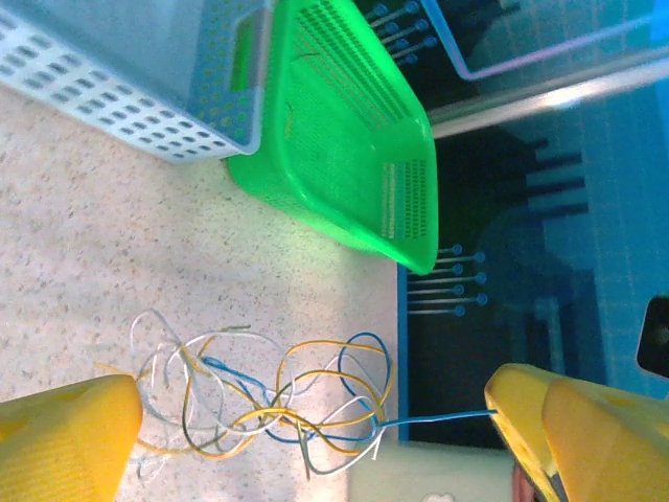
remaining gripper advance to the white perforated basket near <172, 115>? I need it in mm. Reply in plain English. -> Counting only the direction the gripper points, the white perforated basket near <172, 115> is ahead of the jaw tips by 204mm.
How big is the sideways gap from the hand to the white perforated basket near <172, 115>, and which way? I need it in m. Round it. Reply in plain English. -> In the left-right direction, the white perforated basket near <172, 115> is displaced from the claw by 0.11m to the left.
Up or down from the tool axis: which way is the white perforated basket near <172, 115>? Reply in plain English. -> In the gripper's frame, pointing straight at the white perforated basket near <172, 115> requires the gripper to move up.
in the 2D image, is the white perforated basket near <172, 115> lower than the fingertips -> No.
